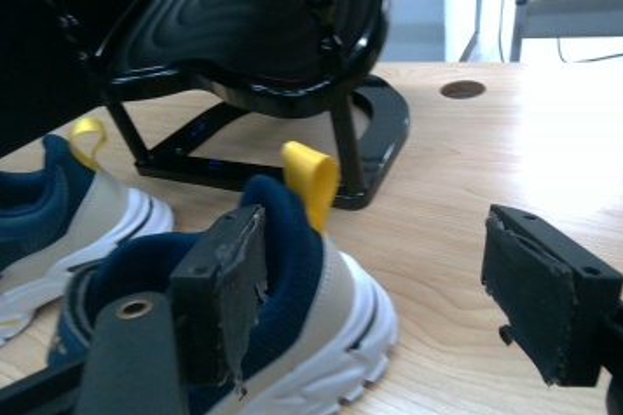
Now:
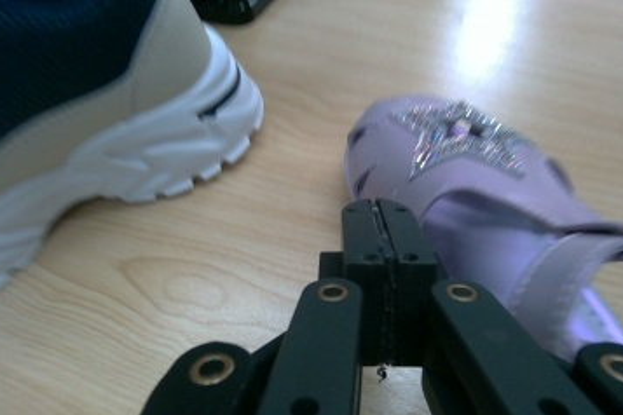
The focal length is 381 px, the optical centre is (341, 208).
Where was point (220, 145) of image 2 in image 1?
[363, 369]
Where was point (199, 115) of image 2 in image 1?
[347, 350]
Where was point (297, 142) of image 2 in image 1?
[429, 350]
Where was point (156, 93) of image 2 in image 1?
[316, 344]
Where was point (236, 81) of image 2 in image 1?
[374, 311]
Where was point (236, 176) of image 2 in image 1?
[376, 394]
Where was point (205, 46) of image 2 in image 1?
[351, 289]
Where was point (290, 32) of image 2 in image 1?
[405, 213]
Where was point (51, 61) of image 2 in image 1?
[248, 351]
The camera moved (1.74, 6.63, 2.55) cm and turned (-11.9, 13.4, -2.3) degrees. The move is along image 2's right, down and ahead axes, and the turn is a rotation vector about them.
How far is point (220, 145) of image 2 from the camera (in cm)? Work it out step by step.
Match in image 1: (363, 369)
Lens distortion: small
Without the rotation = (363, 369) rotated by (11.9, -13.4, 2.3) degrees = (270, 282)
Disparity in y = 282 - 145 = 137 px
Pixels from centre = 282 - 208 = 74 px
Depth = (focal length · move down - pixels from centre · move ahead) / disparity = (381 · 6.63 - 74 · 2.55) / 137 = (2526.03 - 188.7) / 137 = 2337.33 / 137 = 17.1 cm
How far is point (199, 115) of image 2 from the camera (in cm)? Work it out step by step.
Match in image 1: (347, 350)
Lens distortion: small
Without the rotation = (347, 350) rotated by (11.9, -13.4, 2.3) degrees = (254, 266)
Disparity in y = 266 - 115 = 151 px
Pixels from centre = 266 - 208 = 58 px
Depth = (focal length · move down - pixels from centre · move ahead) / disparity = (381 · 6.63 - 58 · 2.55) / 151 = (2526.03 - 147.9) / 151 = 2378.13 / 151 = 15.7 cm
